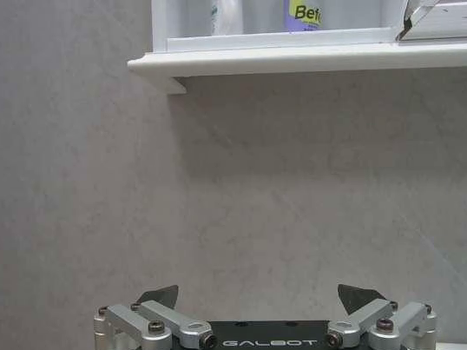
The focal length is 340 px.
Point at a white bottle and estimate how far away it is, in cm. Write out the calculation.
Position in the image: (226, 12)
Edges: (211, 17), (242, 17)
Size in pixels = 242 - 211 = 31 px
True size: about 3.8 cm
Distance from the camera = focal length * true size / size in pixels = 340 * 3.8 / 31 = 41.7 cm
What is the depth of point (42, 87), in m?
0.526
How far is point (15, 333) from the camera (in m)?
0.592
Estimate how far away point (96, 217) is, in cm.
54.3
